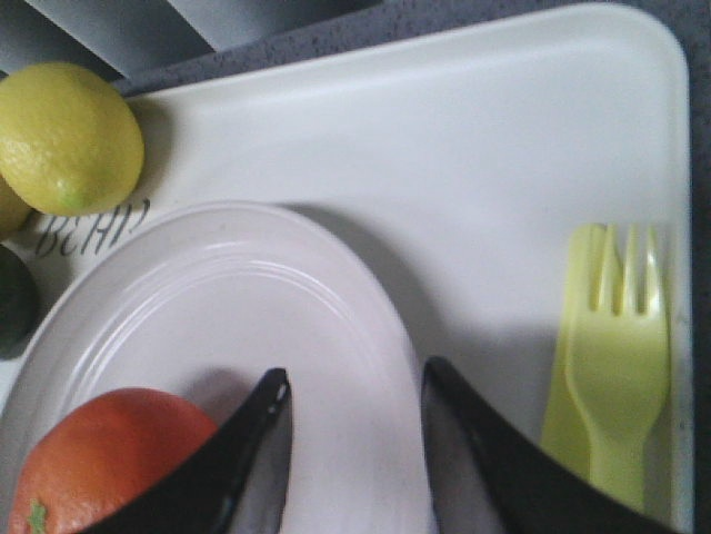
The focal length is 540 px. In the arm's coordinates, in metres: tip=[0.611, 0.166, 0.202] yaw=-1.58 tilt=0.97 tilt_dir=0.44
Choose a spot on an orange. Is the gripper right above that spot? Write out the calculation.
Orange: at (131, 434)
Going straight down, the gripper lands at: (466, 435)
Gap right in the image ≈ -0.082 m
Gap up in the image ≈ 0.003 m
Image right, in the arm's axes = (cos(yaw), sin(yaw)) = (cos(-1.58), sin(-1.58)) = (-0.009, -1.000)
Image up, in the arm's axes = (-sin(yaw), cos(yaw)) = (1.000, -0.009)
Move = gap right * image right + gap up * image up = -0.082 * (-0.009, -1.000) + 0.003 * (1.000, -0.009) = (0.004, 0.082) m
New position = tip + move = (0.611, 0.166) + (0.004, 0.082) = (0.615, 0.248) m
Length of the move = sqrt(0.004^2 + 0.082^2) = 0.082 m
Lined up (within 0.02 m)? 0.082 >= 0.02, so no
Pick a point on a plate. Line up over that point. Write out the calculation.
Plate: at (228, 292)
Going straight down, the gripper lands at: (466, 435)
Gap right in the image ≈ -0.094 m
Gap up in the image ≈ 0.066 m
Image right, in the arm's axes = (cos(yaw), sin(yaw)) = (cos(-1.58), sin(-1.58)) = (-0.009, -1.000)
Image up, in the arm's axes = (-sin(yaw), cos(yaw)) = (1.000, -0.009)
Move = gap right * image right + gap up * image up = -0.094 * (-0.009, -1.000) + 0.066 * (1.000, -0.009) = (0.067, 0.093) m
New position = tip + move = (0.611, 0.166) + (0.067, 0.093) = (0.678, 0.259) m
Length of the move = sqrt(0.067^2 + 0.093^2) = 0.115 m
Lined up before moving (within 0.02 m)? 0.115 >= 0.02, so no
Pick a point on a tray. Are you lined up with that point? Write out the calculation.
Tray: at (452, 152)
Going straight down, the gripper lands at: (466, 435)
Gap right in the image ≈ 0.009 m, after correcting for the viewing angle (in raw pixels, the point is left of the landing spot)
Gap up in the image ≈ 0.097 m
Image right, in the arm's axes = (cos(yaw), sin(yaw)) = (cos(-1.58), sin(-1.58)) = (-0.009, -1.000)
Image up, in the arm's axes = (-sin(yaw), cos(yaw)) = (1.000, -0.009)
Move = gap right * image right + gap up * image up = 0.009 * (-0.009, -1.000) + 0.097 * (1.000, -0.009) = (0.097, -0.010) m
New position = tip + move = (0.611, 0.166) + (0.097, -0.010) = (0.708, 0.156) m
Length of the move = sqrt(0.097^2 + (-0.010)^2) = 0.098 m
Lined up (within 0.02 m)? 0.098 >= 0.02, so no
